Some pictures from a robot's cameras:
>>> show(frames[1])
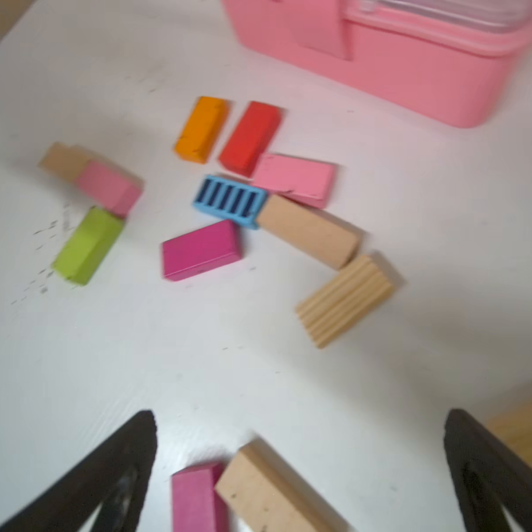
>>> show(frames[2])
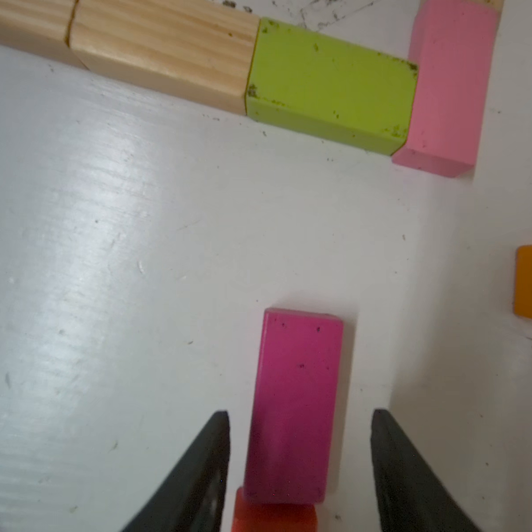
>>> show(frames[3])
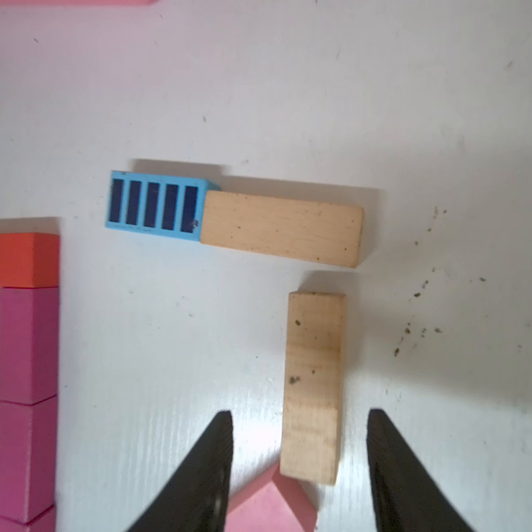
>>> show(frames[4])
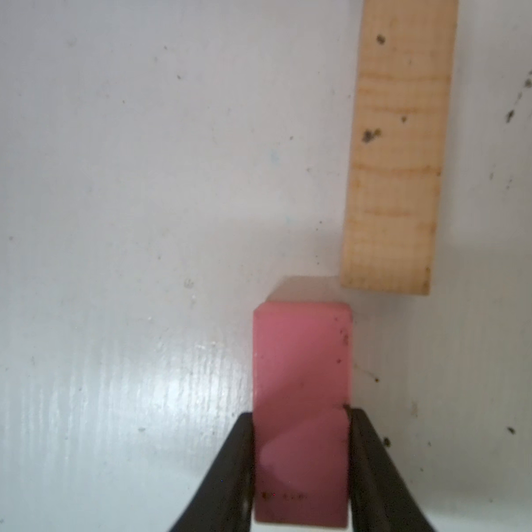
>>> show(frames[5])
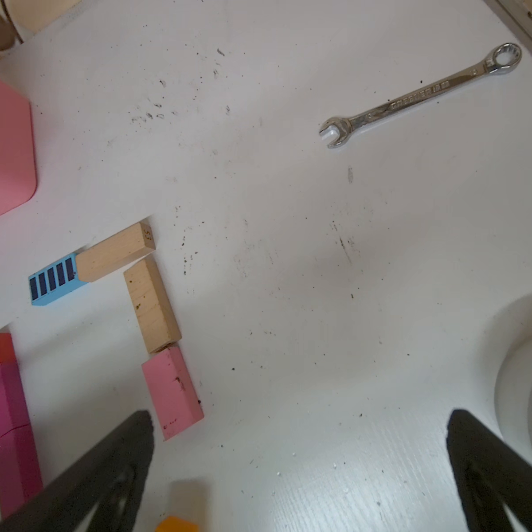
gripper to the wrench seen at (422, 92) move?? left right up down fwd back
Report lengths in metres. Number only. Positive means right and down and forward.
0.113, -0.095, 0.244
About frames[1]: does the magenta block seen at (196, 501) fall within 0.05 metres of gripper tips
no
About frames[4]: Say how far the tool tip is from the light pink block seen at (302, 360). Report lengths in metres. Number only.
0.027
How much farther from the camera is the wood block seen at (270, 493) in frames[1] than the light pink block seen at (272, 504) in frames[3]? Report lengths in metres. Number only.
0.034
